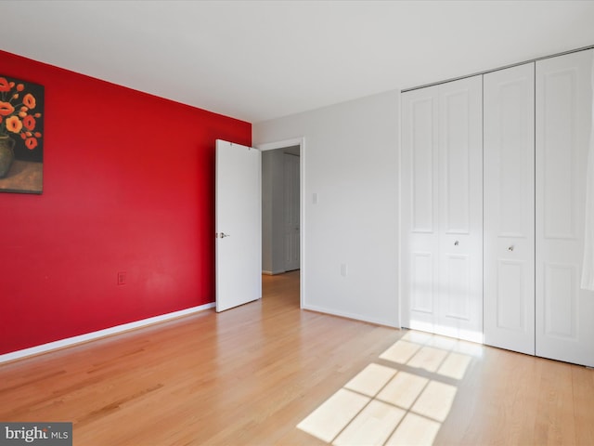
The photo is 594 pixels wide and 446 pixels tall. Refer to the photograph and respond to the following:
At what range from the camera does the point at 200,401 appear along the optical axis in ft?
7.03

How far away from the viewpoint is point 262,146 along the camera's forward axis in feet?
15.6

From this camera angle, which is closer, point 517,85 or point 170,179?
point 517,85

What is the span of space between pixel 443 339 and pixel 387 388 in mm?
1187

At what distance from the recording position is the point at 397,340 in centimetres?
320

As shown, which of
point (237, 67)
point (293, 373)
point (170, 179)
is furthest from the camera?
point (170, 179)

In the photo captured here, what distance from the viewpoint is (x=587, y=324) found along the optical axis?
2.62 meters

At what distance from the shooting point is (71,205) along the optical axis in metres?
3.08

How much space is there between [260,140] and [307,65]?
192 centimetres

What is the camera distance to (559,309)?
107 inches

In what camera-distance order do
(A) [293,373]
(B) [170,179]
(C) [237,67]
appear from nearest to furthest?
(A) [293,373]
(C) [237,67]
(B) [170,179]

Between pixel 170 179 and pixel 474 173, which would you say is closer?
pixel 474 173

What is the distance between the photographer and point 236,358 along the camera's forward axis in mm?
2793

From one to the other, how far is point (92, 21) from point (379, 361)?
10.5 ft

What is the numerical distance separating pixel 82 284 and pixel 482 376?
11.3ft

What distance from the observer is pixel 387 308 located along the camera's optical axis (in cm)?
361

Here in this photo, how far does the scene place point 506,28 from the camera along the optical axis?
2385mm

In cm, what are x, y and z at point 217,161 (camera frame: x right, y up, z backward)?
(-94, 73, -407)

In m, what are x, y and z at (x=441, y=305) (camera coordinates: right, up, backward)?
(1.40, -0.80, -3.32)

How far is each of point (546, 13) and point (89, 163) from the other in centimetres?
376

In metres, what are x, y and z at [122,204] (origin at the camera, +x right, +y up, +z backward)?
(-1.76, 0.18, -3.45)

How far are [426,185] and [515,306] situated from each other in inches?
51.7

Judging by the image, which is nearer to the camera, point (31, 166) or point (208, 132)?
point (31, 166)
